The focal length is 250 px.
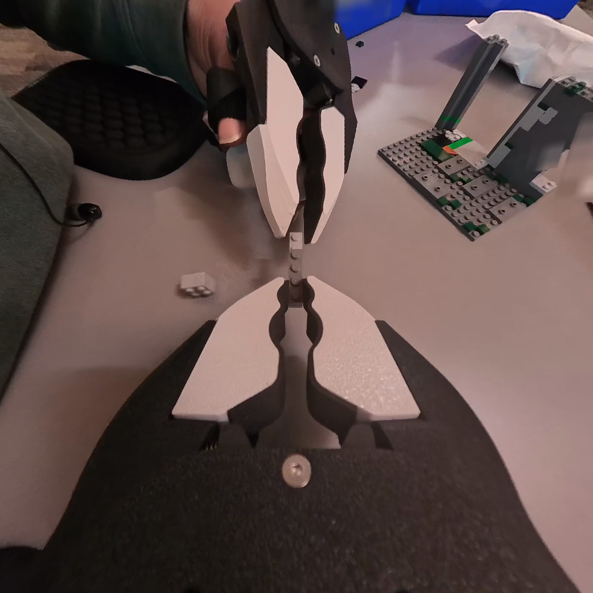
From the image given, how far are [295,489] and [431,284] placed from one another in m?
0.18

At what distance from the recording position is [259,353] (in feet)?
0.27

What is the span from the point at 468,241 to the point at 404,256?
61 mm

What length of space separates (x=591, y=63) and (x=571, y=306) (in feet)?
0.95

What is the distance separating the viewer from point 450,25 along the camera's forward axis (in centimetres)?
38.7

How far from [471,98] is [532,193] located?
0.11 m

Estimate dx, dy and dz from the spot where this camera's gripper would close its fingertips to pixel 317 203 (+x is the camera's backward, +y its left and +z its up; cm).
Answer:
(-1.3, -1.3, 5.0)

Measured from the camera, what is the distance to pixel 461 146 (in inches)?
10.01

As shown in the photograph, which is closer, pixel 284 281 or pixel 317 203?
pixel 284 281

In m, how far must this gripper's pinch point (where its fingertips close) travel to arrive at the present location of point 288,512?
0.11

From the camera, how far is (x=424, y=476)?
49 mm

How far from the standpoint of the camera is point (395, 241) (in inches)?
8.19

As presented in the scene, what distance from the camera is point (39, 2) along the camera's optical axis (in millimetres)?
194

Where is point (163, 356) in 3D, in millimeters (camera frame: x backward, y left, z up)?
(-160, 85, -39)

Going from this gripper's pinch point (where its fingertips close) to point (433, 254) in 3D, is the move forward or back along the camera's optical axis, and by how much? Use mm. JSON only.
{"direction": "forward", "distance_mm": 61}

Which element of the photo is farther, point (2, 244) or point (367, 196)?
point (367, 196)

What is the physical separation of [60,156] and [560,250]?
0.40 metres

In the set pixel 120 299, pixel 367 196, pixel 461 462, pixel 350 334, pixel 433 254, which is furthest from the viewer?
pixel 367 196

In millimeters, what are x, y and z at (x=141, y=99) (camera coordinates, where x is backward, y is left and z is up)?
(-238, 148, 189)

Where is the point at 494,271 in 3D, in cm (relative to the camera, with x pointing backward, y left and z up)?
(-20.1, -16.1, 2.1)

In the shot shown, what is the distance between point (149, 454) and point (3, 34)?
3.02m

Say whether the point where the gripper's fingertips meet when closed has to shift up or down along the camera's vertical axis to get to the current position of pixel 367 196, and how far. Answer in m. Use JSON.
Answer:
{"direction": "up", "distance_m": 0.083}

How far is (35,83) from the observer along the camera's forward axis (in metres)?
0.24

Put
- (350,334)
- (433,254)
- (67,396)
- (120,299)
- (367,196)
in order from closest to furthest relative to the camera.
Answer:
1. (350,334)
2. (67,396)
3. (120,299)
4. (433,254)
5. (367,196)

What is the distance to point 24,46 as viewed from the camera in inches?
62.54

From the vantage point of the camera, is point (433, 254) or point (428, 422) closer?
point (428, 422)

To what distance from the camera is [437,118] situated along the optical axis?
0.933 feet
